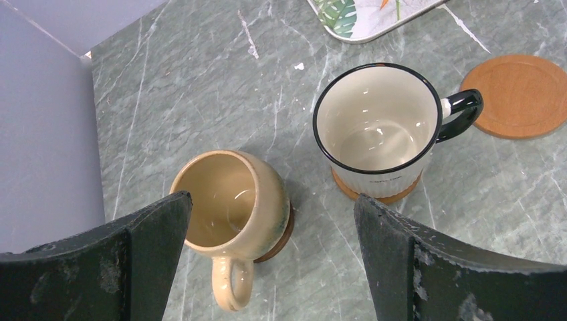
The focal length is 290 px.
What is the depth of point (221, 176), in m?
0.281
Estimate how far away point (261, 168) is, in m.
0.246
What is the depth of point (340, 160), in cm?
29.8
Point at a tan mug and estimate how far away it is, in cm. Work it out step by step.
Location: (251, 221)
Edge pixels: (191, 248), (287, 195)
Apparent span = √((287 − 191)² + (248 − 195)²) = 110 px
True span ≈ 9.1 cm
Depth = focal length × true span ÷ apparent span = 290 × 9.1 ÷ 110 = 24.0 cm
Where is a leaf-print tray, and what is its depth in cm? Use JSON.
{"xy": [357, 20], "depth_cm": 36.0}
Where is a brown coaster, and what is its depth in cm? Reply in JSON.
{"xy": [520, 81], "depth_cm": 27.6}
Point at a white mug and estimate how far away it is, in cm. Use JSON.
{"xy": [380, 113], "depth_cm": 26.6}
